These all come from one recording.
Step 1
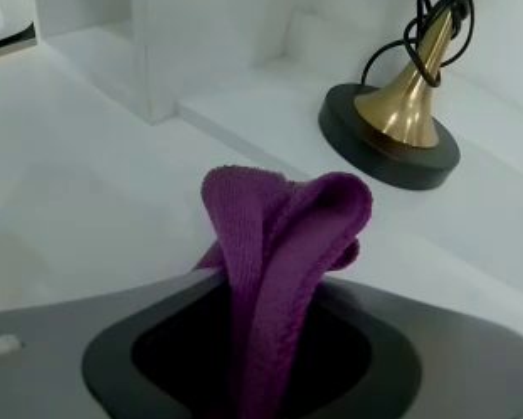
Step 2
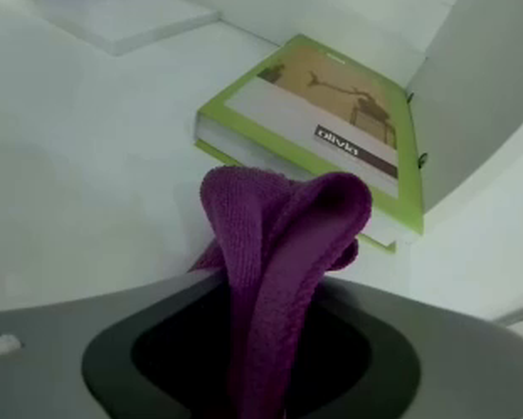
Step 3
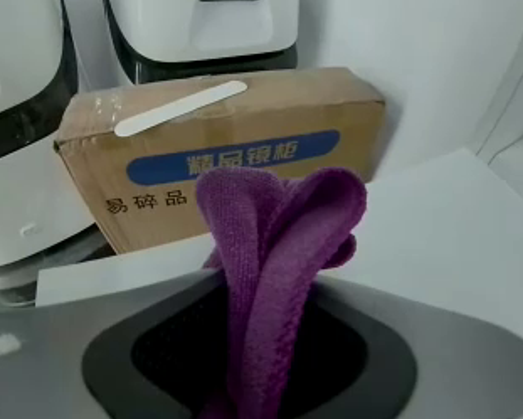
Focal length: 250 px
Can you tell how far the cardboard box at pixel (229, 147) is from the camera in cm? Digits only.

40.5

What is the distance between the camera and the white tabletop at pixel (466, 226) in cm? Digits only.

15.8

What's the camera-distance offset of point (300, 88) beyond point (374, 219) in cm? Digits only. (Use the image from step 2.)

4.0

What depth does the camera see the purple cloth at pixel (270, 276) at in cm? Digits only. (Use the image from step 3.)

9.3

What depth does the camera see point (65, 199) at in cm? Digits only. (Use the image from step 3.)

59.1

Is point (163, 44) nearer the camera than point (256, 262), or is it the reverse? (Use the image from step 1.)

point (256, 262)

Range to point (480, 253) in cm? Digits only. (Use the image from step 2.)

18.7

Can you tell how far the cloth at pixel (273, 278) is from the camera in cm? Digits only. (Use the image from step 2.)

9.2

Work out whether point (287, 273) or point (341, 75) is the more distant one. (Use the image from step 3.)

point (341, 75)

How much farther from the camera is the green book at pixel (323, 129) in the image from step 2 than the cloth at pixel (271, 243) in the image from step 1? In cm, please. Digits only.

7.2

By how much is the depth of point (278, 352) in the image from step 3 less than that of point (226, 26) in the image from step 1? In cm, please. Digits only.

10.0

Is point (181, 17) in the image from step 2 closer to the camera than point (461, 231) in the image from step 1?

no

